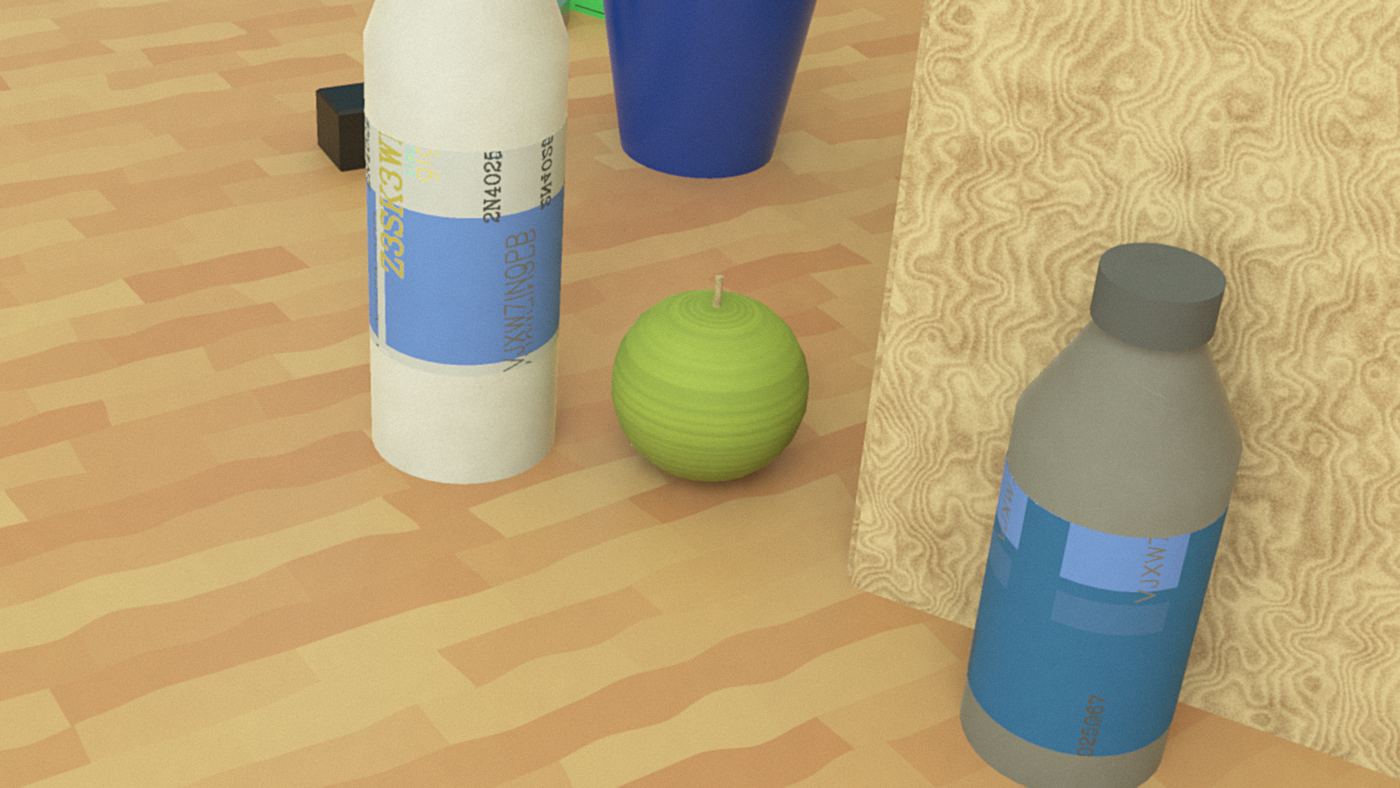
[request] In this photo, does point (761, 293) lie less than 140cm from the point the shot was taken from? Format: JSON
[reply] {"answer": true}
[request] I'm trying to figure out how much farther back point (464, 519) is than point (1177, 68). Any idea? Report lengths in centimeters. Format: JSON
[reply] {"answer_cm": 13.3}
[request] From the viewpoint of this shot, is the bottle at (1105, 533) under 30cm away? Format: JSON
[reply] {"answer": false}
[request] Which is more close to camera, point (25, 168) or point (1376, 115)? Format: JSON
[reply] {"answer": "point (1376, 115)"}
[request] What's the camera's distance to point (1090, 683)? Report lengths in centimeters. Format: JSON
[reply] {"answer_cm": 49.2}
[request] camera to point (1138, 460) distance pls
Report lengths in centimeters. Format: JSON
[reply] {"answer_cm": 46.0}
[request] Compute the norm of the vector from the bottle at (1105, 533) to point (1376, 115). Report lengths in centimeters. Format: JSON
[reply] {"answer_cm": 11.6}
